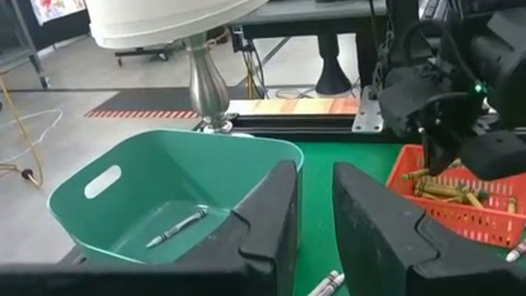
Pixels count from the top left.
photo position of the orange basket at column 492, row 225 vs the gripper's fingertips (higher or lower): lower
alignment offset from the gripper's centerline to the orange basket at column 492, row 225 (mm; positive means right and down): [219, 213]
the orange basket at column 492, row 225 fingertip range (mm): 408
